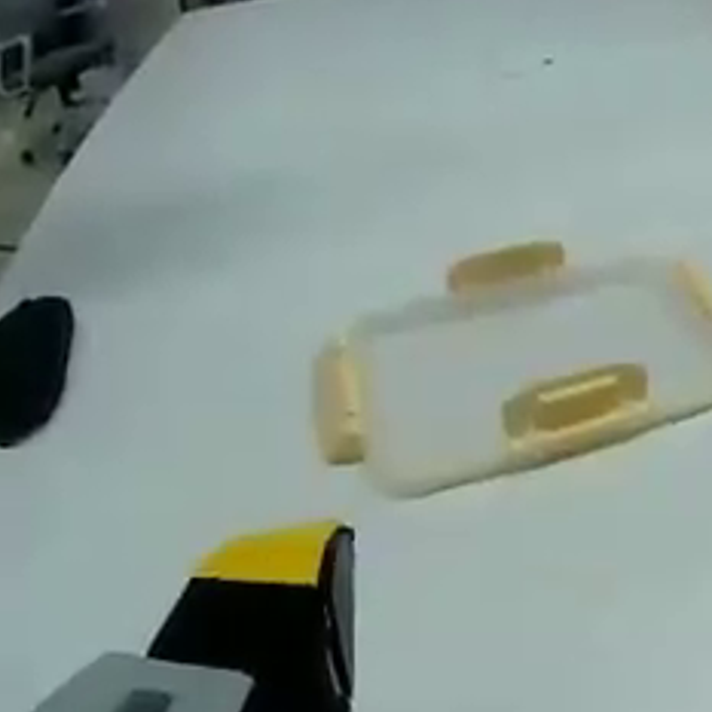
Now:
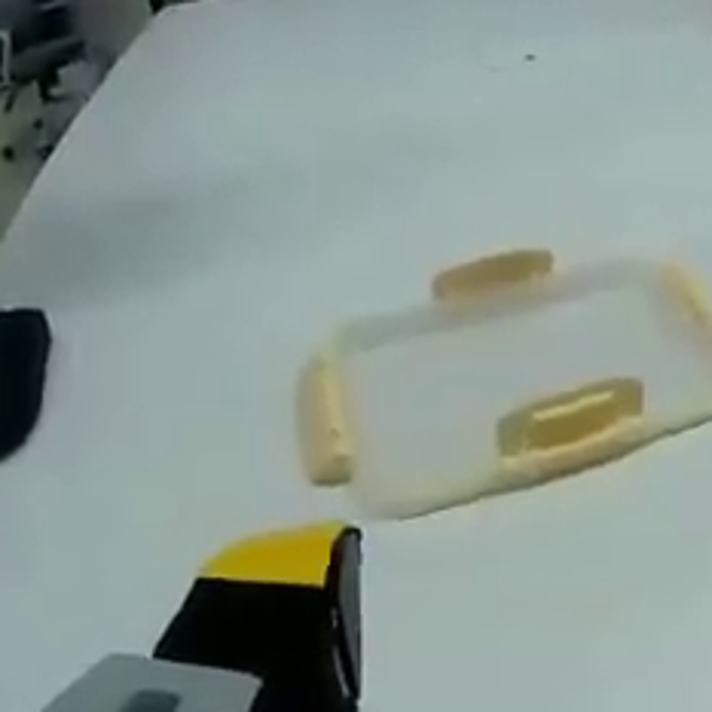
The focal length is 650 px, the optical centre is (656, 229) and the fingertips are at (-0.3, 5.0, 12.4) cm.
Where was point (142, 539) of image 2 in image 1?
[157, 521]
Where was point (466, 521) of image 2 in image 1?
[474, 500]
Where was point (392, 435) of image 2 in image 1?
[405, 418]
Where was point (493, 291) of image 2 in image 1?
[505, 284]
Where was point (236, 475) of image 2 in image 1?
[252, 458]
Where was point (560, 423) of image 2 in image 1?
[565, 405]
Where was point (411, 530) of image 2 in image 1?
[420, 508]
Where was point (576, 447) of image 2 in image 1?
[581, 430]
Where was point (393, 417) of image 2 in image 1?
[406, 402]
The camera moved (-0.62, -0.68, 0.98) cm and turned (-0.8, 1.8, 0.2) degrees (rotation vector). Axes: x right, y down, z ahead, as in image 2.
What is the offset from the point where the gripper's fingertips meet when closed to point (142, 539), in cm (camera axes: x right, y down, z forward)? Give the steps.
Same point in image 1: (157, 521)
Lens distortion: too large to triangulate
Depth ≈ 17.4 cm
Right of the camera ≈ -20.4 cm
Down from the camera ≈ 12.3 cm
From the fingertips = (right, down, depth) − fingertips = (-20.4, 12.3, 17.4) − (-0.3, 5.0, 12.4) = (-20.1, 7.3, 5.0) cm
If I closed now, would that point be between the fingertips? no
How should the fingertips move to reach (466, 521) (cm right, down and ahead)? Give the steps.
Same point in image 1: (474, 500)
Lens distortion: too large to triangulate
Depth ≈ 21.8 cm
Right of the camera ≈ -7.1 cm
Down from the camera ≈ 10.9 cm
From the fingertips = (right, down, depth) − fingertips = (-7.1, 10.9, 21.8) − (-0.3, 5.0, 12.4) = (-6.8, 5.9, 9.4) cm
If I closed now, would that point be between the fingertips? no
